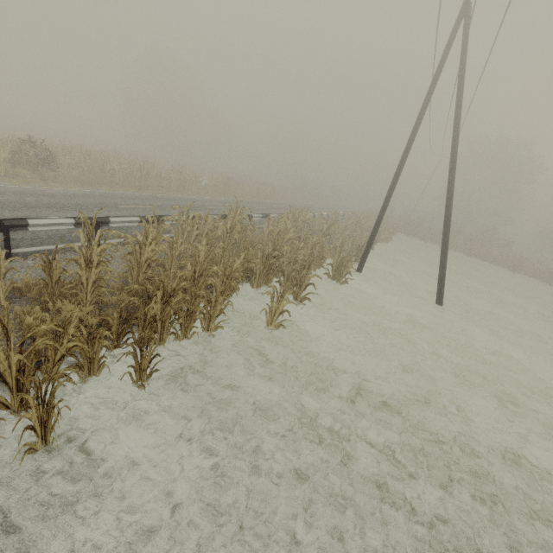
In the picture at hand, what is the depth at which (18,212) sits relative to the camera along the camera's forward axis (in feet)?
28.5

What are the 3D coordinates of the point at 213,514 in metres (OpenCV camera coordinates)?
(-0.76, 2.89, 3.35)

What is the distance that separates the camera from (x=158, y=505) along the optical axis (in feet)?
10.8

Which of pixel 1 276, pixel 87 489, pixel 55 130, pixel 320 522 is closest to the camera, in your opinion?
pixel 87 489

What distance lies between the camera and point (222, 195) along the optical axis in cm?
2683

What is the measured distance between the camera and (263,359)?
6.29 meters

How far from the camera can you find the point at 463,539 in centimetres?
384

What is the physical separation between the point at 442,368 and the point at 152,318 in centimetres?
788

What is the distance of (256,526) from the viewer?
3.36 m

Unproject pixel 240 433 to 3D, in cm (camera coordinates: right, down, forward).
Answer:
(-58, 252, 444)

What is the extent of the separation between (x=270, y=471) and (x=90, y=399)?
2.95 metres

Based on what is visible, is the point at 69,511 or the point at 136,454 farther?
the point at 136,454

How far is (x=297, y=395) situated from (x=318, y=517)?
2.07 m

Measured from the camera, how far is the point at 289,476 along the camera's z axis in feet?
13.2

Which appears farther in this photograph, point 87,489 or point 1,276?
point 1,276

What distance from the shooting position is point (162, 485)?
138 inches

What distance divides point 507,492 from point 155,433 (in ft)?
19.5

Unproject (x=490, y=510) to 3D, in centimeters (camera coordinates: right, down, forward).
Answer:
(336, 368, 435)

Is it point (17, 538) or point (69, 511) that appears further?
point (69, 511)

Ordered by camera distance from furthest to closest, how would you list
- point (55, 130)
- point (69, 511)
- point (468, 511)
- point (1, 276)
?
point (55, 130) → point (1, 276) → point (468, 511) → point (69, 511)
